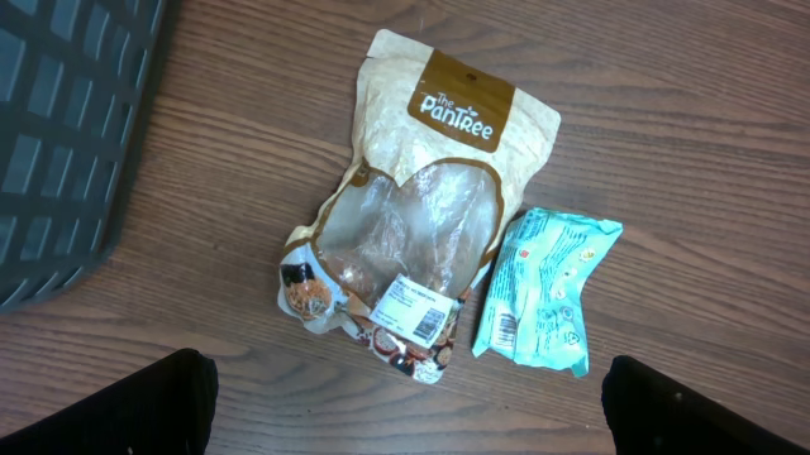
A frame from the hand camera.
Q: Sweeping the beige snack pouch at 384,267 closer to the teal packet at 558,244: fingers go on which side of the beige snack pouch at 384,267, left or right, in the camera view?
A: left
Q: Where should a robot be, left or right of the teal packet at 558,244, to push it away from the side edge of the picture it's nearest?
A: right
